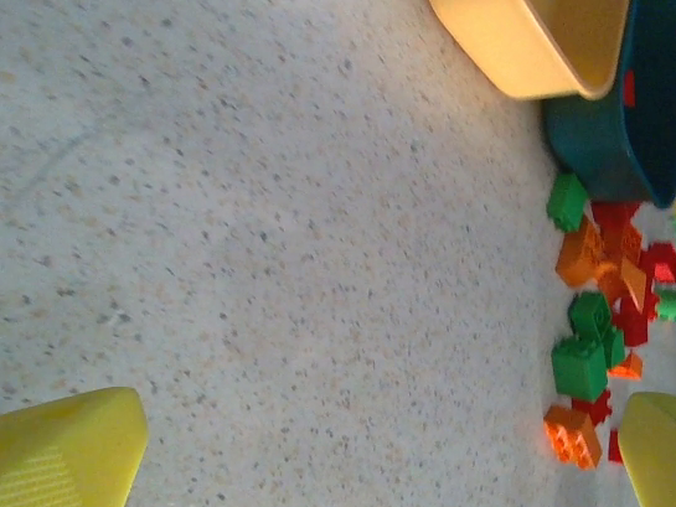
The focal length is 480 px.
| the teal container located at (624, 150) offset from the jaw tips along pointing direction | 27.9 centimeters |
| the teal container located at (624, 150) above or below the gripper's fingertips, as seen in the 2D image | above |
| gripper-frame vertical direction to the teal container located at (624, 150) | down |
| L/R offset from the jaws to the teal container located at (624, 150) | 17.7 centimeters right |
